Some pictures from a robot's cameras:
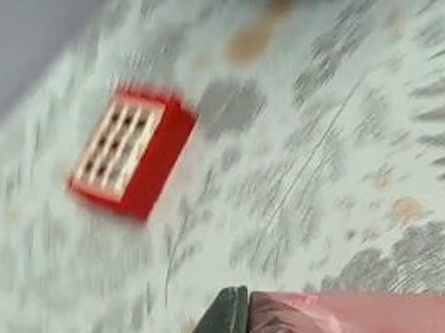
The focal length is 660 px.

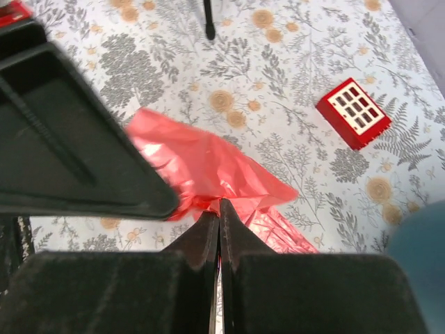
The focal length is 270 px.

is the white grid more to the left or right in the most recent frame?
Right.

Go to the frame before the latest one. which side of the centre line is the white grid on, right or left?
Left.

